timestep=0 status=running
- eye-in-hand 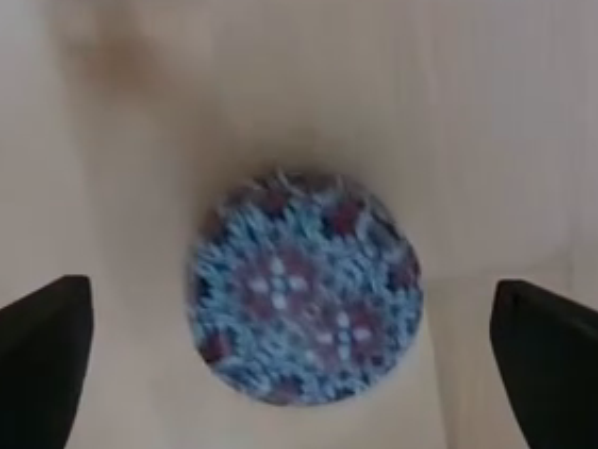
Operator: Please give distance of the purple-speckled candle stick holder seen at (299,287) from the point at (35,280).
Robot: 8.7 centimetres
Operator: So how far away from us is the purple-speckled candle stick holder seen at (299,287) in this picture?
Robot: 17.3 centimetres
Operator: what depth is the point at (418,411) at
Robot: 24.0 centimetres
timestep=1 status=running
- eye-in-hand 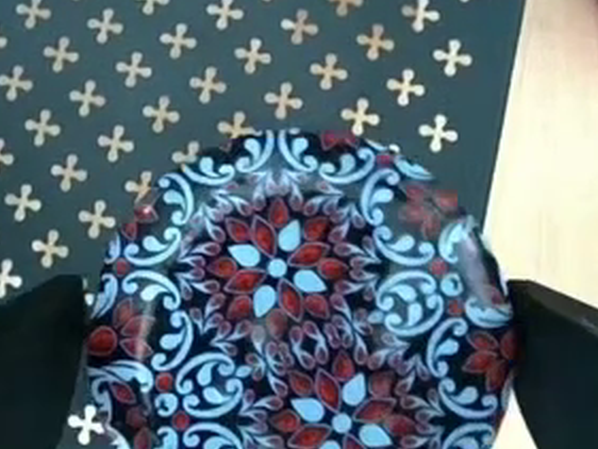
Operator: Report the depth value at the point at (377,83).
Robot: 14.3 centimetres
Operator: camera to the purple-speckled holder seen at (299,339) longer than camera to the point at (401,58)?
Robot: No
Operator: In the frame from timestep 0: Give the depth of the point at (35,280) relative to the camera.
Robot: 20.6 centimetres
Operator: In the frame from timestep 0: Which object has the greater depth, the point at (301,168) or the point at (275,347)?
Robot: The point at (301,168)
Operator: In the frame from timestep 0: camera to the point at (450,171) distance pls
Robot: 21.1 centimetres
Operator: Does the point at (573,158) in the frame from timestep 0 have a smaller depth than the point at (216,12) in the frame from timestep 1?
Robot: No
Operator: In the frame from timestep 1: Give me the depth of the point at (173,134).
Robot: 14.0 centimetres
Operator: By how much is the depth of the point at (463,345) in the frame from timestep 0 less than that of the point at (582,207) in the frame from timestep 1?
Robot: 5.1 centimetres
